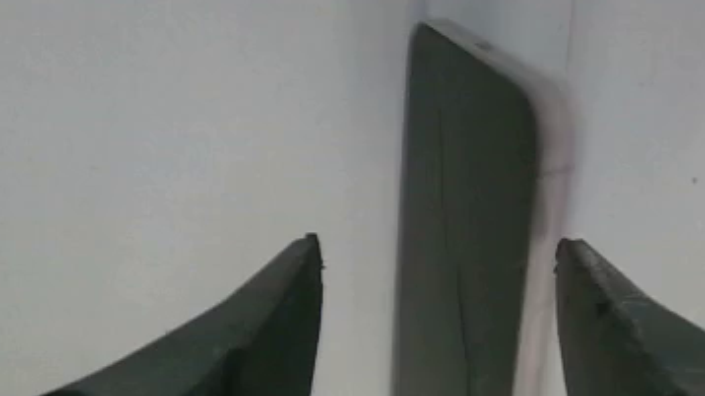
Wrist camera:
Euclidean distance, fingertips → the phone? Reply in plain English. Close to 6.8 cm.
